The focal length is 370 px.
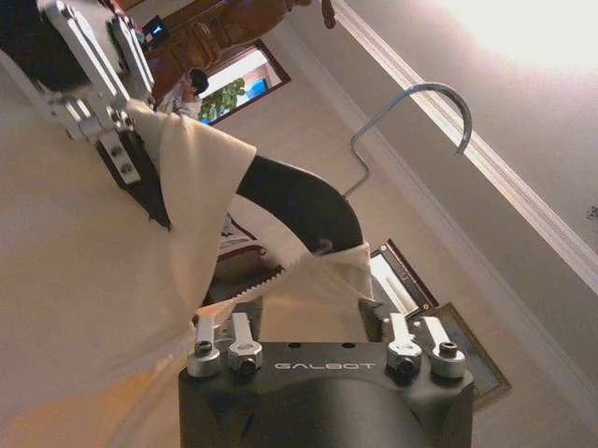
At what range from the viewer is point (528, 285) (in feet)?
9.808

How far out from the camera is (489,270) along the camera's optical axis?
3.389 m

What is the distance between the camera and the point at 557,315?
2845 millimetres

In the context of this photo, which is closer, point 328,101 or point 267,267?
point 267,267

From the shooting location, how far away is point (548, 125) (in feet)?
6.830

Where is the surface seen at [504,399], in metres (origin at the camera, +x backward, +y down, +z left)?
(-3.011, 1.448, -1.741)

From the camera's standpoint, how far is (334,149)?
411.5cm

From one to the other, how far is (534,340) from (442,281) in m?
0.883

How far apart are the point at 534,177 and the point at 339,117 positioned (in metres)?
2.341

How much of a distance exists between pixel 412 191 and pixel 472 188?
869mm

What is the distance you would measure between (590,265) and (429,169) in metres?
1.512

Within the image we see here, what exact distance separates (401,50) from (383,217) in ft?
5.063

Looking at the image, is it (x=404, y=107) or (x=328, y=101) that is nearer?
(x=404, y=107)

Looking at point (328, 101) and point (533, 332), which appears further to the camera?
point (328, 101)

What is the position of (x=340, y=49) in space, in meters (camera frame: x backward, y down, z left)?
(-3.759, -1.834, -0.474)

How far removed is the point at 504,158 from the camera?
2.601 metres

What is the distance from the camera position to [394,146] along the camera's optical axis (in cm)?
389.6

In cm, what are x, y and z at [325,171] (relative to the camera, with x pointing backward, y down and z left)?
(-400.8, -60.3, -33.8)

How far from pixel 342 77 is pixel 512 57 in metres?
2.340

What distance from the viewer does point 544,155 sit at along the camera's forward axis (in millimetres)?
2230

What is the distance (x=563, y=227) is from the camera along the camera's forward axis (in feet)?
7.847
